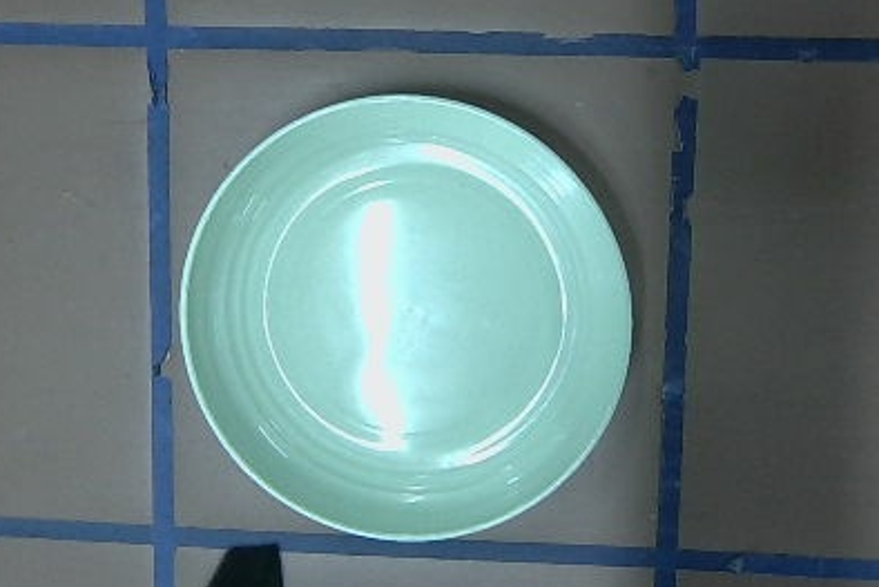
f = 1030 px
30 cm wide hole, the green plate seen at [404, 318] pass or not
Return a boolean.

true

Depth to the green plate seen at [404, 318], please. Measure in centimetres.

47.7 cm

